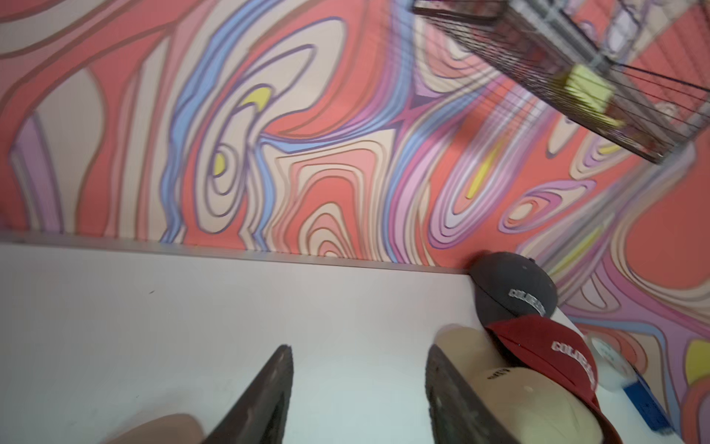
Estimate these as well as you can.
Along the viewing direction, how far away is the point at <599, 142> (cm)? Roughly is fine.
57 centimetres

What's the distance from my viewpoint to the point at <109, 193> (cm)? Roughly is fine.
32 centimetres

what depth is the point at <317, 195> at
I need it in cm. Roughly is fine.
43 centimetres

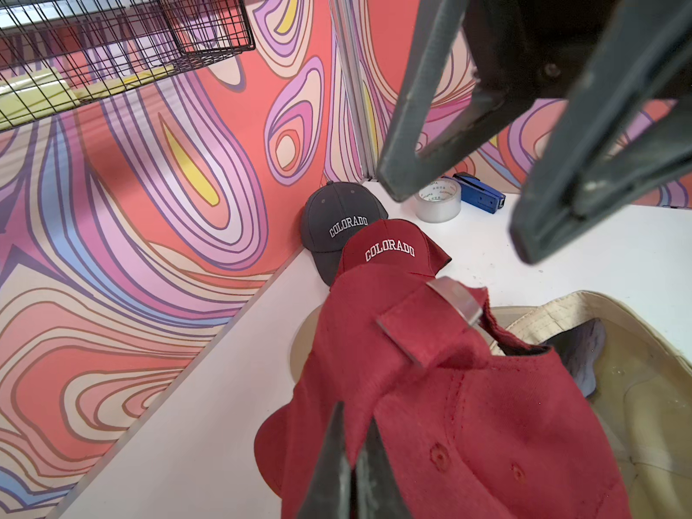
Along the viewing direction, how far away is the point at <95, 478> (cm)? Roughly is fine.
40 centimetres

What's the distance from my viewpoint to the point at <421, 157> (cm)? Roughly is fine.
10 centimetres

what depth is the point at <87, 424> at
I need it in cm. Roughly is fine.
42 centimetres

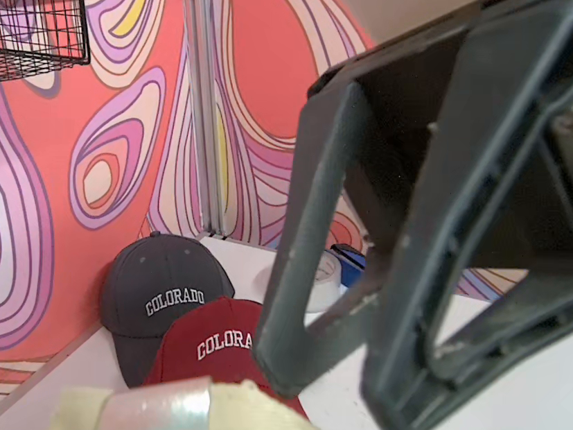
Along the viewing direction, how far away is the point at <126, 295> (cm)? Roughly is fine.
60 centimetres

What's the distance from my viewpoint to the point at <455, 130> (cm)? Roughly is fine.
11 centimetres

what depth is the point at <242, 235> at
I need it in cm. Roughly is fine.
96 centimetres

